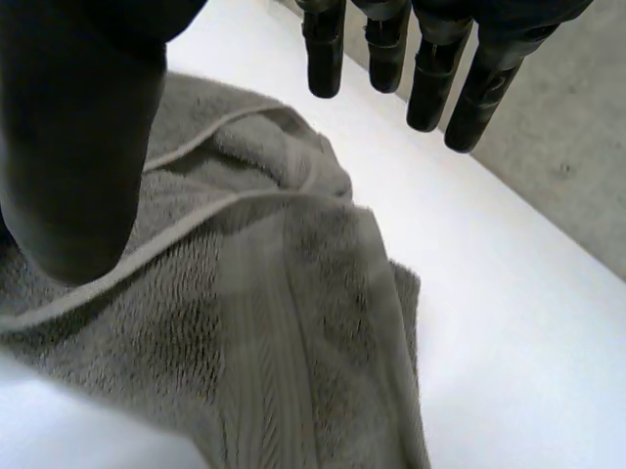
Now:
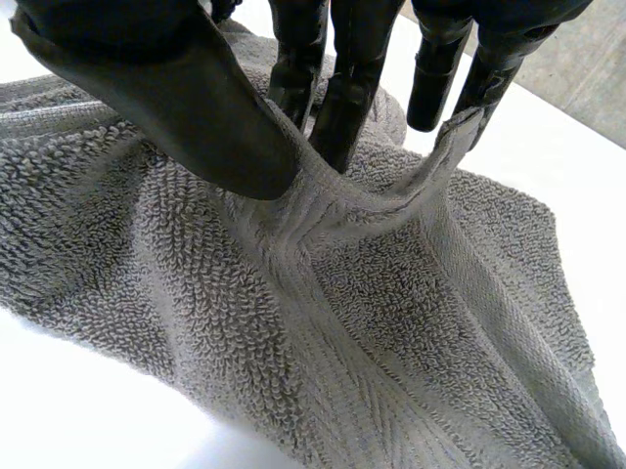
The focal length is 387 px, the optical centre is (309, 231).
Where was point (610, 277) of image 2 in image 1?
[462, 283]
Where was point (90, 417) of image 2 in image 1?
out of view
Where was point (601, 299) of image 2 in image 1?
[452, 302]
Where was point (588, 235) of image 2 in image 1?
[449, 247]
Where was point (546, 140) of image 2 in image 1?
[424, 158]
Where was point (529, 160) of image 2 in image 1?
[408, 177]
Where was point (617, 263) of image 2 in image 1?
[469, 270]
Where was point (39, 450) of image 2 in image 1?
out of view
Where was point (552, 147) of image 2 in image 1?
[428, 165]
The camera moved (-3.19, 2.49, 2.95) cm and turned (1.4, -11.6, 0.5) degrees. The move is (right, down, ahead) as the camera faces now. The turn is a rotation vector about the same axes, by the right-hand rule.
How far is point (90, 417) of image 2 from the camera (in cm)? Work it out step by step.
Match in image 1: out of view, so can't triangulate
Estimated depth ≈ 26.7 cm
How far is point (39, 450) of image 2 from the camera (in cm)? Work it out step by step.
Match in image 1: out of view, so can't triangulate
Estimated depth ≈ 25.2 cm
